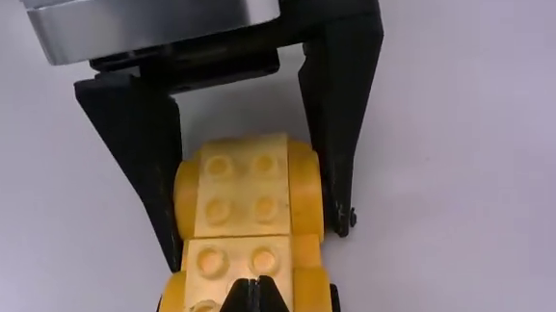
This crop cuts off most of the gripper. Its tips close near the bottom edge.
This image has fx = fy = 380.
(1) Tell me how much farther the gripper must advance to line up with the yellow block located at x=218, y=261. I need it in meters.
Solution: 0.021 meters.
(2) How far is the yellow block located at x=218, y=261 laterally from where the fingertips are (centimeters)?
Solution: 1.1 centimeters left.
